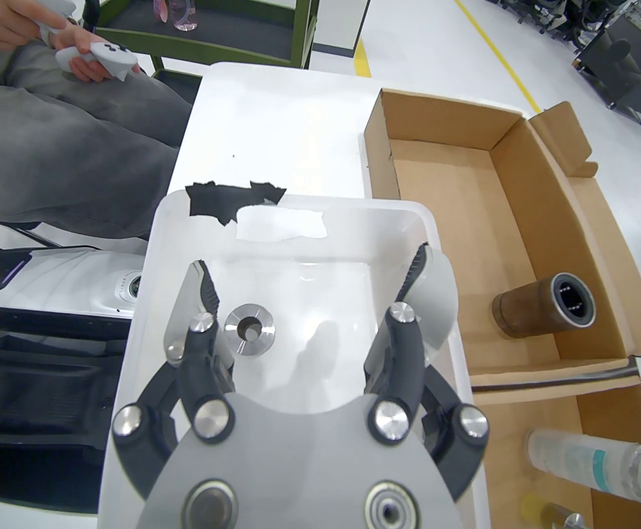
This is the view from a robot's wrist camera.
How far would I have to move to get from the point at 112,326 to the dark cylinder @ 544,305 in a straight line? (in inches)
About 25.6 in
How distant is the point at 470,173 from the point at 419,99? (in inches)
About 5.2 in
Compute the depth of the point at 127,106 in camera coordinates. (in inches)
About 15.9 in
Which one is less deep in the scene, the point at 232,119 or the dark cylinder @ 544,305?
The dark cylinder @ 544,305
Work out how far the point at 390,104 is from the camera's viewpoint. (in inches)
About 11.7 in
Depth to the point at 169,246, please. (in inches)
About 6.4 in
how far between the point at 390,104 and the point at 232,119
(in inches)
About 8.5 in
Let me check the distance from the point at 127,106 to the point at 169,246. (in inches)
About 16.7 in
